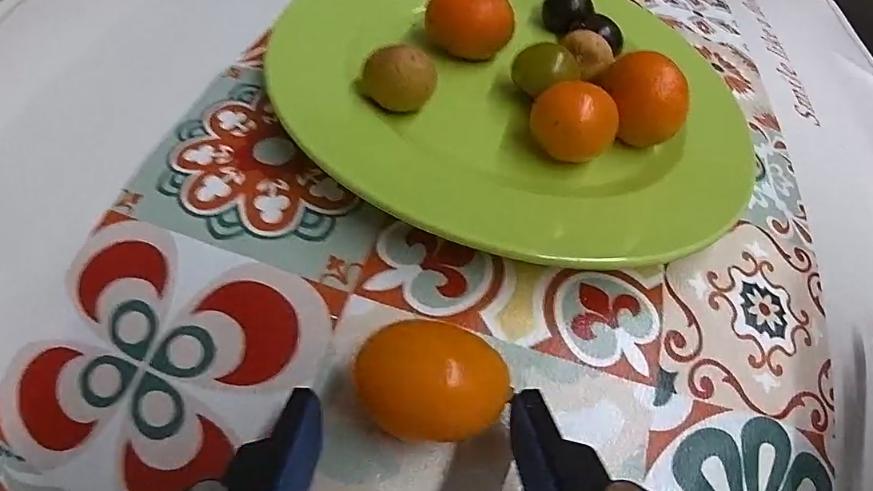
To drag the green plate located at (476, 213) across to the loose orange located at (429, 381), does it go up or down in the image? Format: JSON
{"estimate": "down"}
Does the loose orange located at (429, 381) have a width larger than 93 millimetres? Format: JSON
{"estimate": false}
